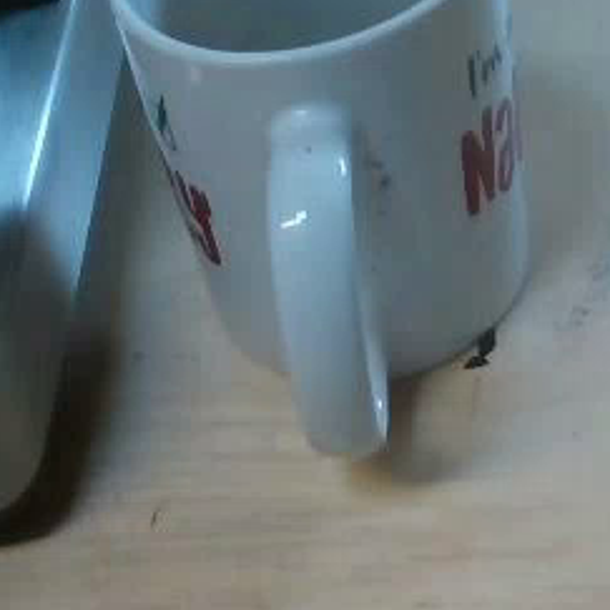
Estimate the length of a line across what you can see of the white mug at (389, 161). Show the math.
Real size ≈ 7.6 cm
Endpoints: (172, 179), (519, 151)
Size in pixels = √((519 - 172)² + (179 - 151)²) = 348 px
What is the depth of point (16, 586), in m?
0.348
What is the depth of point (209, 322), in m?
0.386
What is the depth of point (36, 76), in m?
0.368
